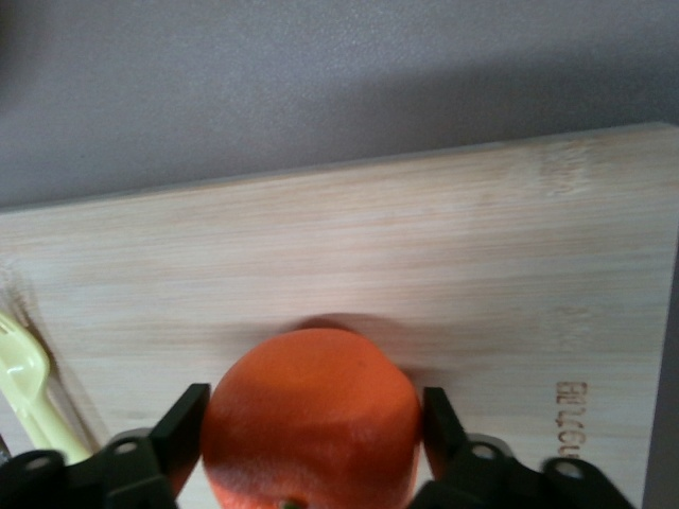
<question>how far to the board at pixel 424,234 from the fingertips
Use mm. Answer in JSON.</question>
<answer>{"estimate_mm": 84}</answer>
